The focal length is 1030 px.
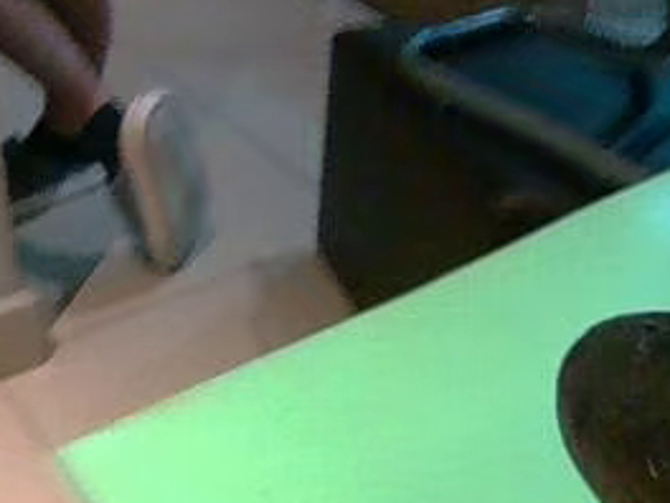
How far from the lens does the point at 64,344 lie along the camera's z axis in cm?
109.6

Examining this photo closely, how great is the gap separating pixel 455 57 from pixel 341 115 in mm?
142

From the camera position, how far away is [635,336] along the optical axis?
0.096m

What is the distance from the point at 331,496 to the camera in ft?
0.919

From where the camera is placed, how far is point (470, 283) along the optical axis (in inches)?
14.16

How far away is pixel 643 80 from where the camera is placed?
0.984 meters

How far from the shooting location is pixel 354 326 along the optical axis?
0.338m

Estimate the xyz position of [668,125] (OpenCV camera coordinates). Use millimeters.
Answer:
(284, -106, 922)

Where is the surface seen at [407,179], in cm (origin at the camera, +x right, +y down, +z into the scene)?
(6.5, -6.5, 97.9)

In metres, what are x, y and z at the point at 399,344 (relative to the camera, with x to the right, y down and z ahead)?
(0.020, 0.031, 0.333)

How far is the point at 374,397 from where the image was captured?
1.026 feet

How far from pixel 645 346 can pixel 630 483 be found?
1.3 centimetres

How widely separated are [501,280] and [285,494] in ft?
0.401

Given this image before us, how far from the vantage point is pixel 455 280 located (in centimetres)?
36.1

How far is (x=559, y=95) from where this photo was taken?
949 mm
